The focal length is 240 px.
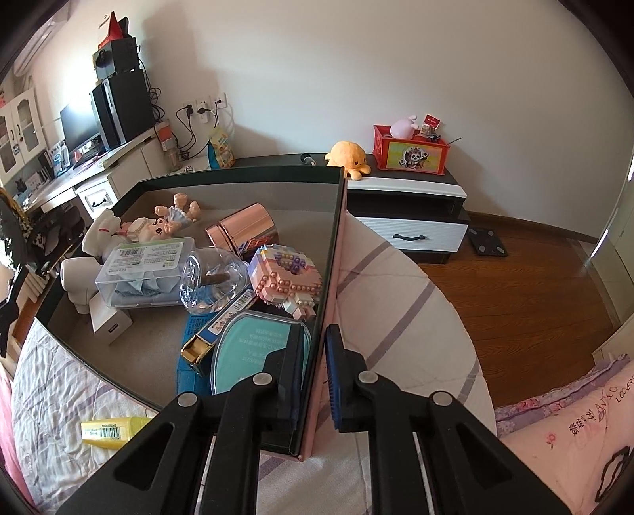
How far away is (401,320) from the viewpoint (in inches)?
6.77

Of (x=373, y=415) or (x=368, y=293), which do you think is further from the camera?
(x=368, y=293)

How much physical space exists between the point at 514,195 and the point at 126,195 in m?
1.92

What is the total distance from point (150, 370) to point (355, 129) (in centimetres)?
125.5

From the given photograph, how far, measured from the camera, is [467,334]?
0.542 ft

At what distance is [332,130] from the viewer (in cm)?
108.0

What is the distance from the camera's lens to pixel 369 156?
3.635ft

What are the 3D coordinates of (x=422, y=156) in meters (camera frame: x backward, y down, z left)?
(-0.932, -0.518, -0.495)

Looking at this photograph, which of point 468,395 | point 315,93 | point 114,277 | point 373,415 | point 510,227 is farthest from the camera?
point 510,227

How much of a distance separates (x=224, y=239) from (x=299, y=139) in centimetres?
114.4

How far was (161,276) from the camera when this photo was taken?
0.16 m

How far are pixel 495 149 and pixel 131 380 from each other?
169.1cm

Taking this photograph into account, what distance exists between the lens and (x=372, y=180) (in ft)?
3.11

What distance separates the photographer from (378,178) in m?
0.96

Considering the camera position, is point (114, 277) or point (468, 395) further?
point (114, 277)

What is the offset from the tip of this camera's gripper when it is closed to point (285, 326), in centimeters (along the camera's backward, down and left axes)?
(-0.4, -0.6, 1.6)

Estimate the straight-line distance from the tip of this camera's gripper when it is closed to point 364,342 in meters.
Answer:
0.05

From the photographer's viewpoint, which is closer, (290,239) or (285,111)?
(290,239)

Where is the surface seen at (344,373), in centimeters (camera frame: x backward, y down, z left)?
(-7.8, 3.5, -1.1)

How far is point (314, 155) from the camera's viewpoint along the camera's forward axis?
1122 millimetres

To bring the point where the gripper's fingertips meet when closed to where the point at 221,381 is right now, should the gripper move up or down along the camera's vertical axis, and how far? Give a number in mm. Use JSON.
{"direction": "down", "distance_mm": 23}

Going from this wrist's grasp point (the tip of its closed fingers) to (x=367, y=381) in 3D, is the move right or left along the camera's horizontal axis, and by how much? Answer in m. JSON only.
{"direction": "right", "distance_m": 0.017}

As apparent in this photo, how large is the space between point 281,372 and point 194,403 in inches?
1.30

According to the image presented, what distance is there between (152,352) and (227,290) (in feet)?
0.29

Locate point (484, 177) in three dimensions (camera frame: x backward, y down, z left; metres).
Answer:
(-1.144, -0.576, -1.057)

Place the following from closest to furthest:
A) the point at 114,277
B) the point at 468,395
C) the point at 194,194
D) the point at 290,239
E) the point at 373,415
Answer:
the point at 373,415, the point at 468,395, the point at 114,277, the point at 290,239, the point at 194,194

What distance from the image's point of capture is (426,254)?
1.12 m
